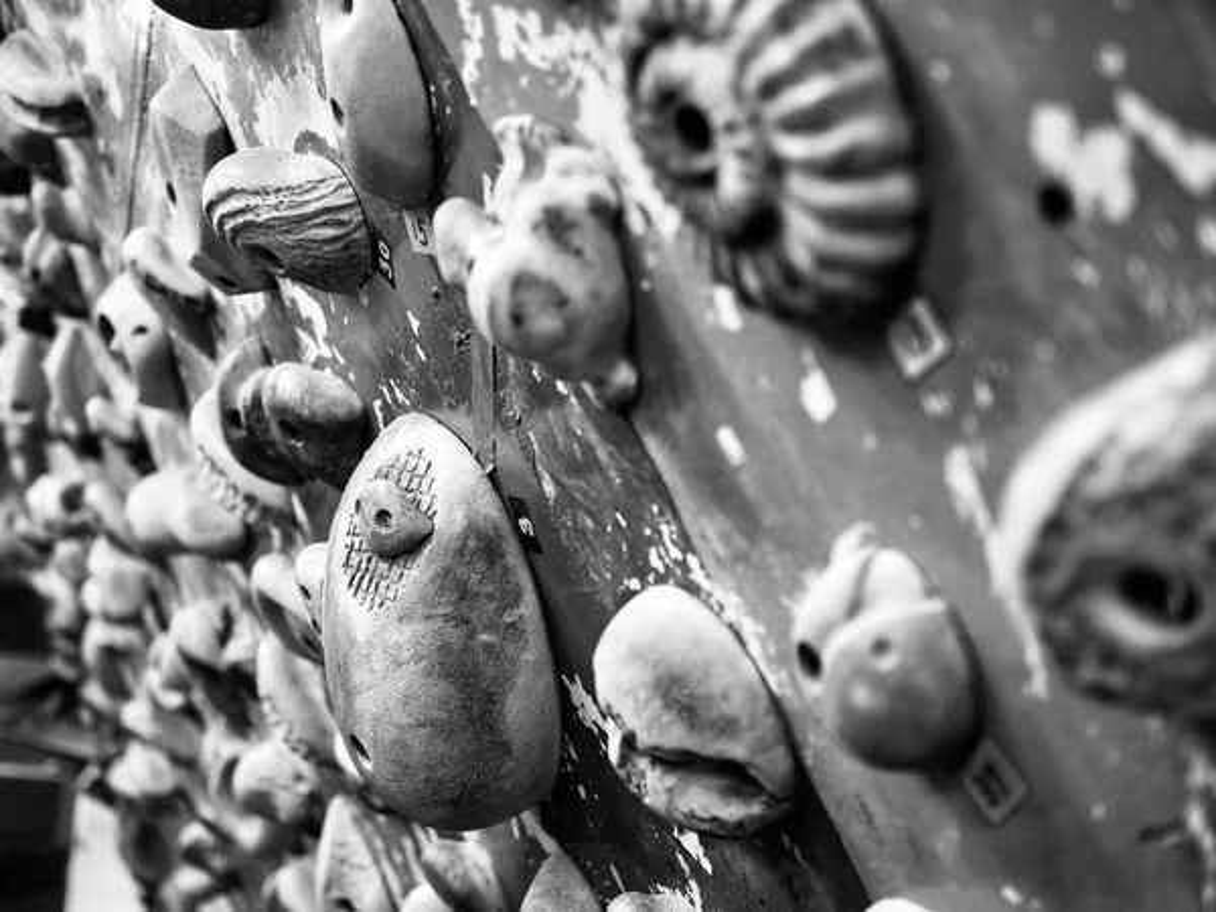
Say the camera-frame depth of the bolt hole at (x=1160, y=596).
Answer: The photo places the bolt hole at (x=1160, y=596) at a depth of 500 millimetres.
